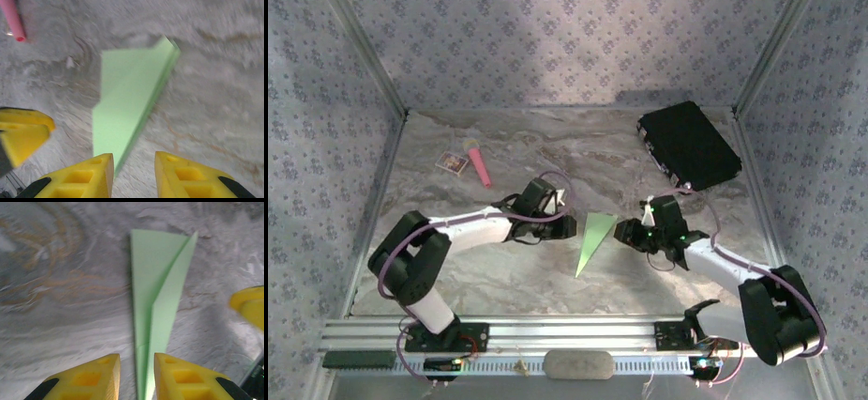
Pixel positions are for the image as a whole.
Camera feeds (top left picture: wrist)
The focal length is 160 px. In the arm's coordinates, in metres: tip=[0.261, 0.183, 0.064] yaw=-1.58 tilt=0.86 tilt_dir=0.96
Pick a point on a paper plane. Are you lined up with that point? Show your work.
Paper plane: at (127, 94)
Spot straight below the gripper: (176, 142)
Offset right in the picture ≈ -0.051 m
Offset up in the picture ≈ 0.041 m
Picture right, in the arm's axes = (cos(yaw), sin(yaw)) = (cos(-1.58), sin(-1.58)) = (-0.009, -1.000)
Picture up, in the arm's axes = (-sin(yaw), cos(yaw)) = (1.000, -0.009)
Move = offset right · picture right + offset up · picture up = -0.051 · (-0.009, -1.000) + 0.041 · (1.000, -0.009) = (0.041, 0.051) m
Target = tip + move = (0.261, 0.183) + (0.041, 0.051) = (0.302, 0.234) m
Length of the move = √(0.041² + 0.051²) = 0.065 m
Lined up (within 0.02 m)? 0.065 ≥ 0.02, so no
